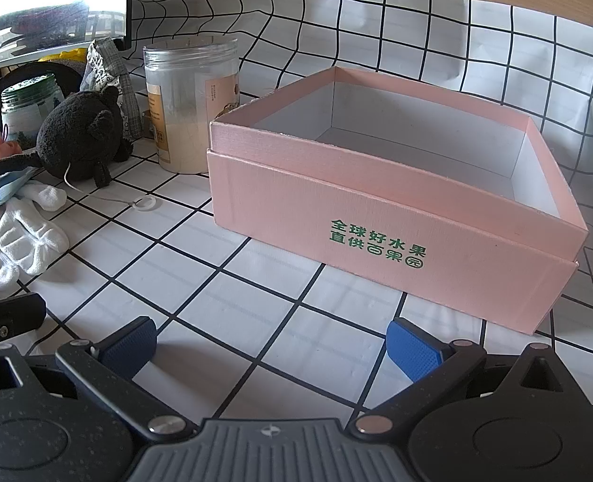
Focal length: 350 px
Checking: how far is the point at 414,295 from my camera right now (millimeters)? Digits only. 179
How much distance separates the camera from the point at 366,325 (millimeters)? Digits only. 166
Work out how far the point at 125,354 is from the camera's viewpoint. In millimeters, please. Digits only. 103
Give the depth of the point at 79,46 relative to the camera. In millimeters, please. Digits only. 351
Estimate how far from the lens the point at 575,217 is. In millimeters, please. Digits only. 131
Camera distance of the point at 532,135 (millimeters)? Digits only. 235
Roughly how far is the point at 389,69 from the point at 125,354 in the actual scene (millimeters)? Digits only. 360
